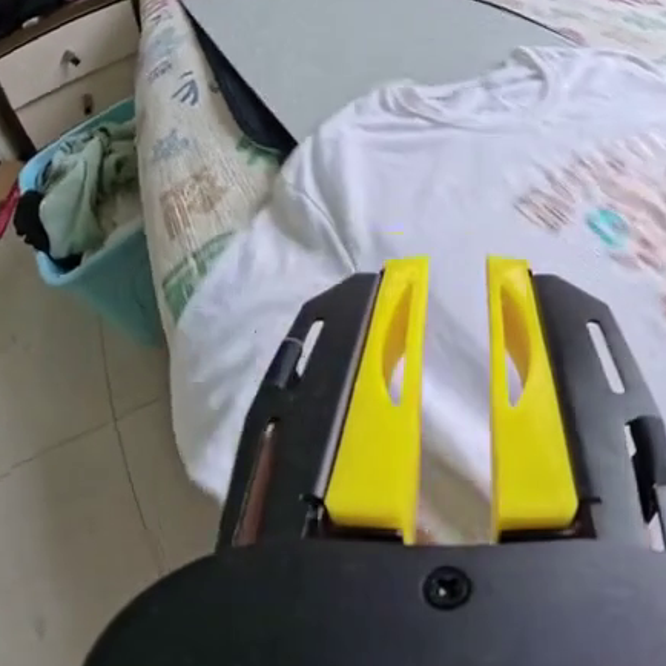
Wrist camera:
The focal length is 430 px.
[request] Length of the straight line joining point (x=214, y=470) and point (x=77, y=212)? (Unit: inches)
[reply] ~27.6 in
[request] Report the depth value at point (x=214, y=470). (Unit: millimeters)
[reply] About 279 mm.
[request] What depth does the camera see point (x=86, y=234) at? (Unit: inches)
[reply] Around 30.5 in.
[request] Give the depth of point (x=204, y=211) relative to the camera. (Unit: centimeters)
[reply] About 41.4 cm from the camera.
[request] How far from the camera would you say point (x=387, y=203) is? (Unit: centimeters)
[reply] That's 33.9 cm.
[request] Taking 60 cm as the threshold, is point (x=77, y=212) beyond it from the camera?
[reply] yes
